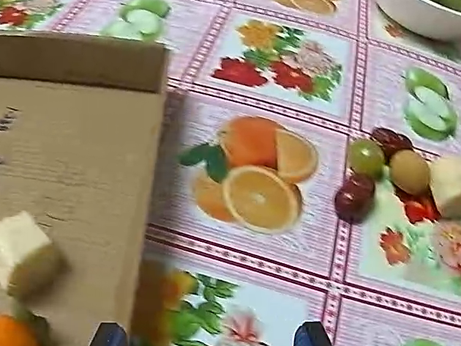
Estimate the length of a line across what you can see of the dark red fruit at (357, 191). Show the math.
Actual span ~ 3.0 cm
Opposite edges: (343, 221), (365, 175)
Span in the image = sqrt((365 - 343)**2 + (221 - 175)**2) = 51 px
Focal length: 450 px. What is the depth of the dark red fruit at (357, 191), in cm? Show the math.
Distance = focal length * actual span / span in the image = 450 * 3.0 / 51 = 26.5 cm
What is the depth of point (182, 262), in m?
0.230
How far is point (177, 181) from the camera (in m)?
0.260
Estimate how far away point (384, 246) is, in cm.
24.7
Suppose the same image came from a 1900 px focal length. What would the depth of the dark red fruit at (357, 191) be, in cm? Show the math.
Distance = focal length * actual span / span in the image = 1900 * 3.0 / 51 = 111.8 cm
